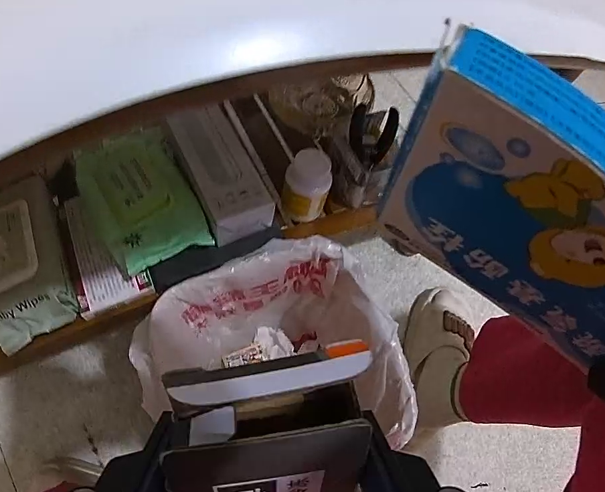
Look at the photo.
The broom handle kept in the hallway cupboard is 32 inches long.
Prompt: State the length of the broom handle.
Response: The broom handle is 32 inches long.

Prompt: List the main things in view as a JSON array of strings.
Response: ["white tabletop", "wooden shelf", "grey wipes packet", "green wipes packet", "white box", "white bottle", "bin with a white plastic liner", "open dark box", "blue box with a cartoon picture", "shoe", "red trouser leg"]

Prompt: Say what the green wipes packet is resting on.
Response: The shelf under the table

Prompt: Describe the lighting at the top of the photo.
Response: A bright light is reflected as a glare spot on the glossy white surface.

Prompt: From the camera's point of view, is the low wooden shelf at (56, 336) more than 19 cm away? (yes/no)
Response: yes

